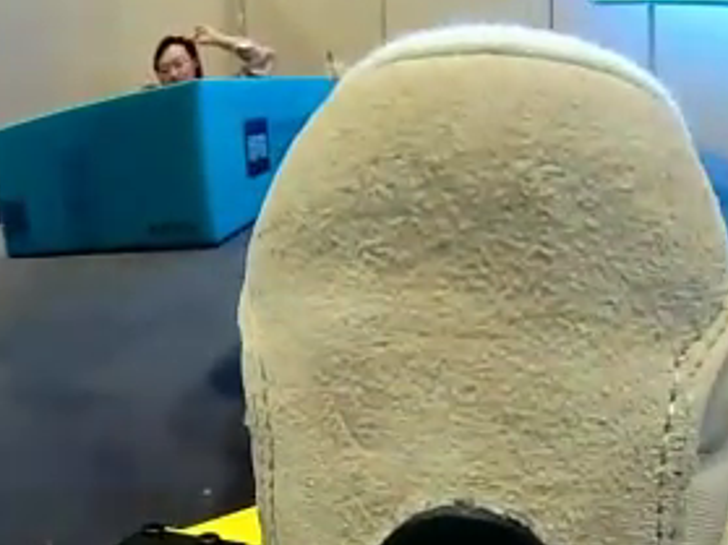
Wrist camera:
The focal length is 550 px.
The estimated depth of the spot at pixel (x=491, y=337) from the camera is 59 mm.
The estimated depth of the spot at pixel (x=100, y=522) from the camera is 156 mm.
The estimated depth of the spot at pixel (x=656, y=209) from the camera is 55 mm.
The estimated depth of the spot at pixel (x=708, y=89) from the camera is 1772 mm.
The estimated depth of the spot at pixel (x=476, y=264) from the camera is 60 mm.
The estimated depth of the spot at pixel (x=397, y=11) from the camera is 2335 mm.
